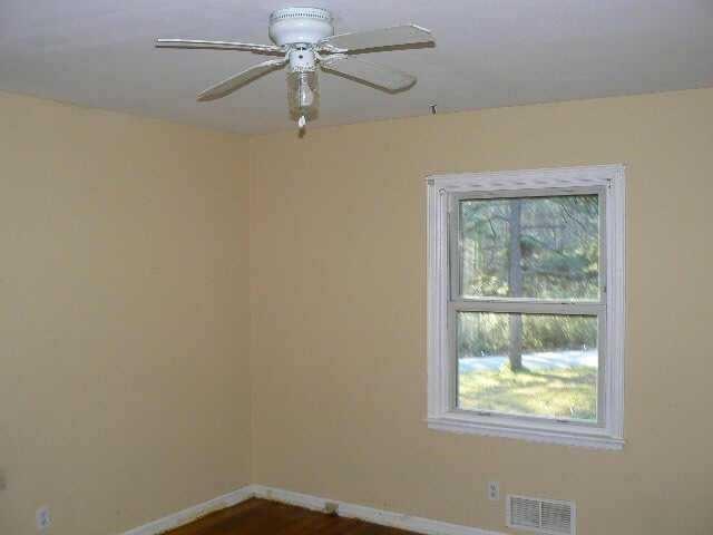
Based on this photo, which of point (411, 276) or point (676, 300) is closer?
point (676, 300)

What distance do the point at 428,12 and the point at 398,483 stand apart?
9.89ft

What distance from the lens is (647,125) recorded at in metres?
3.81

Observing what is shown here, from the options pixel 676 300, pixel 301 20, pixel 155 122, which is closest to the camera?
pixel 301 20

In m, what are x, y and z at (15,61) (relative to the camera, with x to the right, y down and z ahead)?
(-1.41, -0.85, 3.08)

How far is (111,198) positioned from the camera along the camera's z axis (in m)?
4.21

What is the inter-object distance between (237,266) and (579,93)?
2.49 m

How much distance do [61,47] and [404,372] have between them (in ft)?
8.73

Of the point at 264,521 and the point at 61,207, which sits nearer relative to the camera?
the point at 61,207

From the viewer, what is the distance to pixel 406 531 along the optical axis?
4500 millimetres

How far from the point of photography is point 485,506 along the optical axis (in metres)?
4.29

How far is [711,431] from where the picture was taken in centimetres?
369

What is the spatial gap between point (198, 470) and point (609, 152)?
314cm

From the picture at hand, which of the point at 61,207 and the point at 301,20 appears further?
the point at 61,207

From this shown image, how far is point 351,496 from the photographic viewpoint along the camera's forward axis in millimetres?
4758

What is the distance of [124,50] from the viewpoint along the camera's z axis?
2920mm

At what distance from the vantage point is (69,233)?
13.1 ft

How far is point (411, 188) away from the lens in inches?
177

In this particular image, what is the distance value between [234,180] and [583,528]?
3.03 meters

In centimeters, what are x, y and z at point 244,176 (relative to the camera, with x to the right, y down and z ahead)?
(-77, -62, 512)

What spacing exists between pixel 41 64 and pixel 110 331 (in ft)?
5.37

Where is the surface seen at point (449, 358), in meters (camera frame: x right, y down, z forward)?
(0.55, 0.54, 4.46)

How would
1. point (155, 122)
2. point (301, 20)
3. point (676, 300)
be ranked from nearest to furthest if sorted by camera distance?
1. point (301, 20)
2. point (676, 300)
3. point (155, 122)
